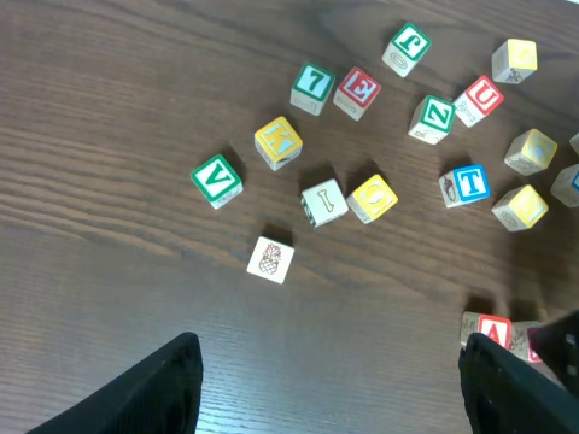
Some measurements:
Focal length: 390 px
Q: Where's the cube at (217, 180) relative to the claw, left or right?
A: Left.
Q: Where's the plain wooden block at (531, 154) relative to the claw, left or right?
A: Right.
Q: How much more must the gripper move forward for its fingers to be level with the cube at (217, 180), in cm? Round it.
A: 22 cm.
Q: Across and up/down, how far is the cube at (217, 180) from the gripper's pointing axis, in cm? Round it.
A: Left by 9 cm and down by 4 cm.
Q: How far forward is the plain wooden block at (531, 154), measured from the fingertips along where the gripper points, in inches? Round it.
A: 11 in.
